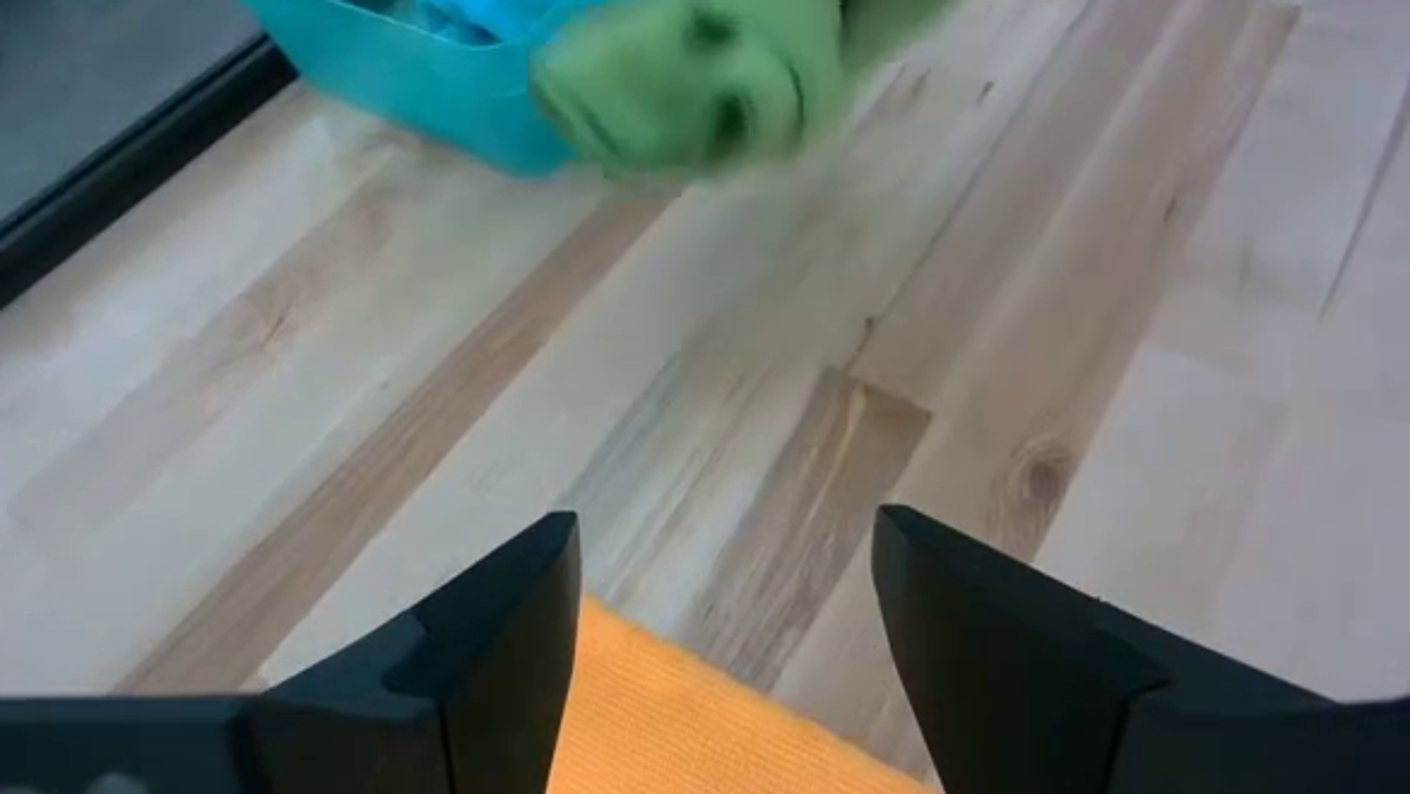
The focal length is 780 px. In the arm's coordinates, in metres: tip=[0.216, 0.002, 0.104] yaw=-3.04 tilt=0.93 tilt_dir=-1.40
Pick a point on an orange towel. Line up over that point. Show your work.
Orange towel: pixel (686, 759)
Spot straight below the gripper: (729, 709)
Error right in the picture ≈ -0.012 m
Error up in the picture ≈ -0.011 m
Picture right, in the arm's axes = (cos(yaw), sin(yaw)) = (cos(-3.04), sin(-3.04)) = (-0.995, -0.101)
Picture up, in the arm's axes = (-sin(yaw), cos(yaw)) = (0.101, -0.995)
Move = error right · picture right + error up · picture up = -0.012 · (-0.995, -0.101) + (-0.011) · (0.101, -0.995) = (0.011, 0.012) m
Target = tip + move = (0.216, 0.002) + (0.011, 0.012) = (0.227, 0.014) m
Distance to move = √(0.011² + 0.012²) = 0.016 m
Already lined up (within 0.02 m)? 0.016 < 0.02, so yes
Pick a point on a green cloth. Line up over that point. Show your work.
Green cloth: pixel (703, 75)
Spot straight below the gripper: (729, 709)
Error right in the picture ≈ 0.002 m
Error up in the picture ≈ 0.131 m
Picture right, in the arm's axes = (cos(yaw), sin(yaw)) = (cos(-3.04), sin(-3.04)) = (-0.995, -0.101)
Picture up, in the arm's axes = (-sin(yaw), cos(yaw)) = (0.101, -0.995)
Move = error right · picture right + error up · picture up = 0.002 · (-0.995, -0.101) + 0.131 · (0.101, -0.995) = (0.011, -0.131) m
Target = tip + move = (0.216, 0.002) + (0.011, -0.131) = (0.227, -0.129) m
Distance to move = √(0.011² + (-0.131)²) = 0.131 m
Already lined up (within 0.02 m)? 0.131 ≥ 0.02, so no
